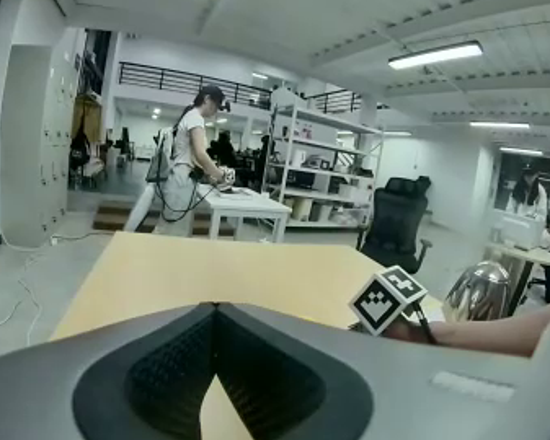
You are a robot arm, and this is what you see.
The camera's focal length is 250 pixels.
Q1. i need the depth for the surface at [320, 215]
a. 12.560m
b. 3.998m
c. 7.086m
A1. b

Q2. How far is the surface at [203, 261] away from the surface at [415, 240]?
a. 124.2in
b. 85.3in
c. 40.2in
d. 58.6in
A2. b

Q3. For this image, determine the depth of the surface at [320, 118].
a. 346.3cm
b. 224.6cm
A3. a

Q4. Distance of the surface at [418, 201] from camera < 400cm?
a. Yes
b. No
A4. a

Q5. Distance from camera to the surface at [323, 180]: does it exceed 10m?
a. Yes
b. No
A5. b

